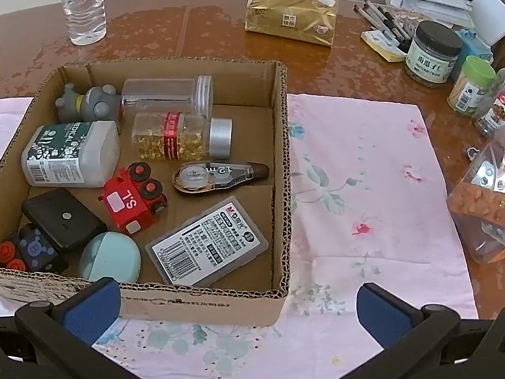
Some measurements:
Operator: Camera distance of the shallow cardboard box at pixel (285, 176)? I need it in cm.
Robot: 27.2 centimeters.
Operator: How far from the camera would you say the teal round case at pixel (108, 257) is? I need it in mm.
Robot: 274 millimeters.
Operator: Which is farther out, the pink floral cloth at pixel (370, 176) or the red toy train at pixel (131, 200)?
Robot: The pink floral cloth.
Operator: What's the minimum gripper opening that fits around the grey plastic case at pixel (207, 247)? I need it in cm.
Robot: 5.1 centimeters.
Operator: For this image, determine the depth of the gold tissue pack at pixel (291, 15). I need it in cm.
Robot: 47.4 centimeters.
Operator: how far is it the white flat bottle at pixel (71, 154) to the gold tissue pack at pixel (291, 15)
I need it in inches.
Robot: 14.2 inches.
